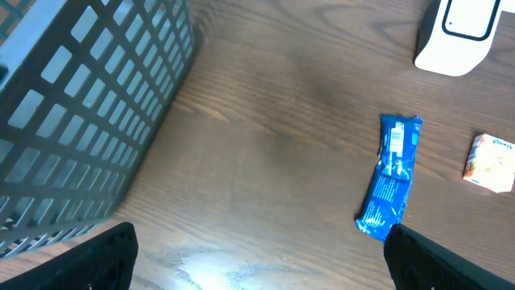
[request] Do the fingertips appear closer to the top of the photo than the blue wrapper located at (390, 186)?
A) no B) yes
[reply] A) no
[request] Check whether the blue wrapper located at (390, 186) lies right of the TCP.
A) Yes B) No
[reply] A) Yes
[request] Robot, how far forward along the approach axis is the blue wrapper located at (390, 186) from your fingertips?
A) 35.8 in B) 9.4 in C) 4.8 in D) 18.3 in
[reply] B) 9.4 in
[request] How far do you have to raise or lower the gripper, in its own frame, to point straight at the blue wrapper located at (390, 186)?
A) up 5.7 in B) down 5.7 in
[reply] B) down 5.7 in
